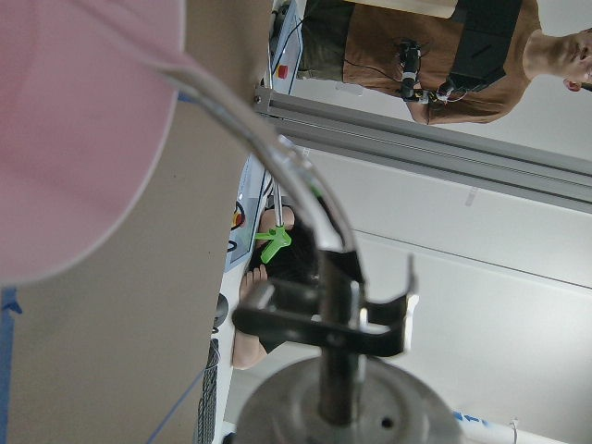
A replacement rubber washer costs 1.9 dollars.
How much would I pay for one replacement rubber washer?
A replacement rubber washer costs 1.9 dollars.
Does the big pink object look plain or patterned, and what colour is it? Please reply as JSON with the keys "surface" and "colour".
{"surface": "plain", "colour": "pink"}
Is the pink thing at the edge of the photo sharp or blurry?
Blurry
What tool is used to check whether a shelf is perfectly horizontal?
A spirit level
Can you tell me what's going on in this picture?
A sideways close-up shows a metal tool with curved prongs next to a large pink object over a brownish surface, with people and a metal frame in the background of a white room.
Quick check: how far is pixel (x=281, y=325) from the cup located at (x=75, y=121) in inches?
4.5
